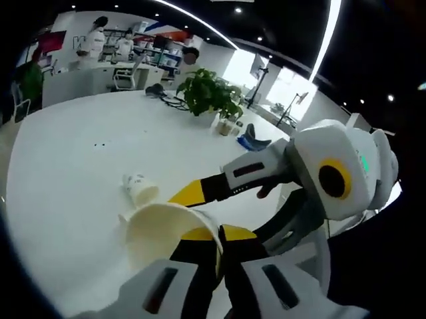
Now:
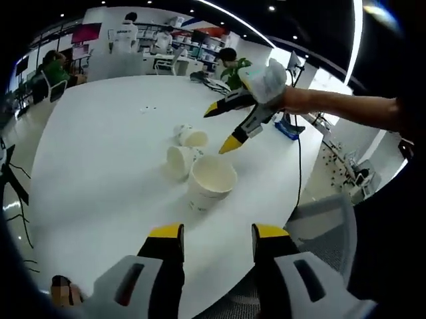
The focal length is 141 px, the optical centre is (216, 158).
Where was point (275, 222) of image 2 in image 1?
hidden
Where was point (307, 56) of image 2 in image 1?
[270, 57]
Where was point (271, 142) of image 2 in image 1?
hidden
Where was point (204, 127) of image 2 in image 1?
[158, 163]
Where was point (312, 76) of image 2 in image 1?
[275, 75]
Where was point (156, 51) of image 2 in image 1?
[117, 59]
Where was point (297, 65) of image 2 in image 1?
[261, 67]
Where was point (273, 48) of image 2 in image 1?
[236, 49]
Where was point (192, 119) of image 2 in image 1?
[144, 154]
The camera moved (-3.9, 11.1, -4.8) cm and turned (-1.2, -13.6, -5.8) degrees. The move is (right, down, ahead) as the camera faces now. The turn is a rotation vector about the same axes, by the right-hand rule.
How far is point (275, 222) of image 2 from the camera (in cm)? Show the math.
In image 1: hidden, so can't triangulate
Estimated depth ~ 30.5 cm
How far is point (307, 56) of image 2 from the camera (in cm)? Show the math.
In image 1: (270, 57)
Lens distortion: too large to triangulate
Estimated depth ~ 352.1 cm
